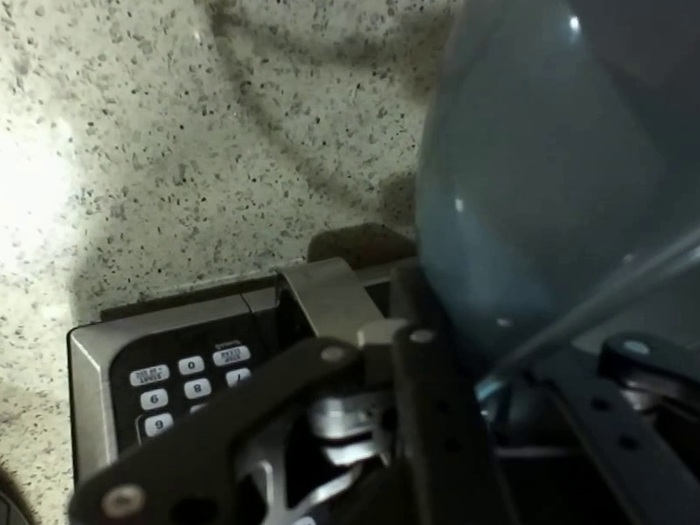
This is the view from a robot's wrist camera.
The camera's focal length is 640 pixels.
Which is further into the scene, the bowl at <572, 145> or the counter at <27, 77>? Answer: the counter
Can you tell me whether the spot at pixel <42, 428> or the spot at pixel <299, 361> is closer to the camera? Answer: the spot at pixel <299, 361>
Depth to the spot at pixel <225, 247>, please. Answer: ~0.343 metres
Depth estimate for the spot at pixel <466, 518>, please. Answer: ~0.074 metres
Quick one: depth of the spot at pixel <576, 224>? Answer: ~0.111 metres
